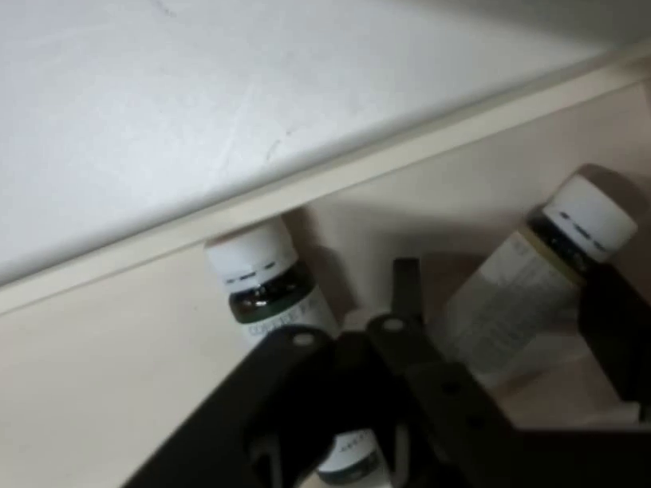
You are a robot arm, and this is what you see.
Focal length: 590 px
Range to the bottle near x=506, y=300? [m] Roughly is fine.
0.15 m.
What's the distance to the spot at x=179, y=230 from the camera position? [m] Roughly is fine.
0.15 m.
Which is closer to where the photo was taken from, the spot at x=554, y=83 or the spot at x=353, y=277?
The spot at x=554, y=83.
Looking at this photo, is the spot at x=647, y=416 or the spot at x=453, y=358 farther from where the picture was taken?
The spot at x=453, y=358.
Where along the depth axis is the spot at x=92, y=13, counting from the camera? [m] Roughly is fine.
0.16 m.
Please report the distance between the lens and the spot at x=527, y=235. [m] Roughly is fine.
0.15 m.
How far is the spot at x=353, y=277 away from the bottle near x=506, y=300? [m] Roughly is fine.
0.05 m.
